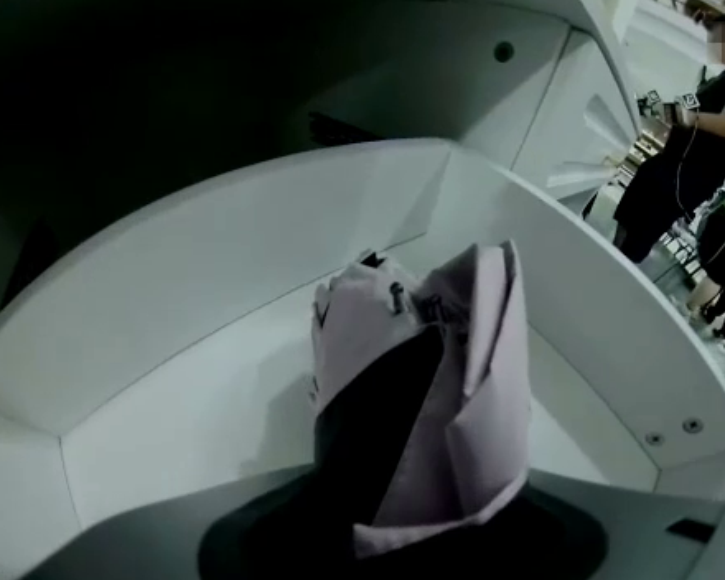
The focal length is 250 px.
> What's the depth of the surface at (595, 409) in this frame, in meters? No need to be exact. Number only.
0.12
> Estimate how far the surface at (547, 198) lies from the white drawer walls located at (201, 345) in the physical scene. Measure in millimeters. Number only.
248
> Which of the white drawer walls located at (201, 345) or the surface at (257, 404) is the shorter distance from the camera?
surface at (257, 404)
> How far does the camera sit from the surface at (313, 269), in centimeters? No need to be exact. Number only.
18
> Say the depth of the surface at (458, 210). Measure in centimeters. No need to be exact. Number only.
19
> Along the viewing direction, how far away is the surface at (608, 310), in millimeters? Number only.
115
